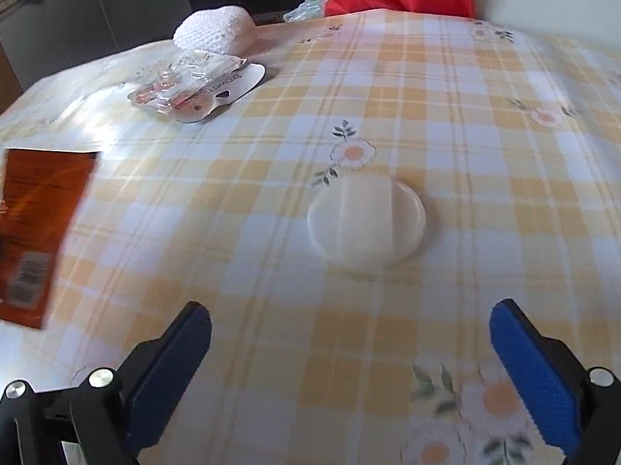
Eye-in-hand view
Width-wise, the round flat white plastic lid comes in at 3 in.
The depth at the blister pack is 12 in.
Depth comparison of the foam sleeve and the round flat white plastic lid: the farther is the foam sleeve.
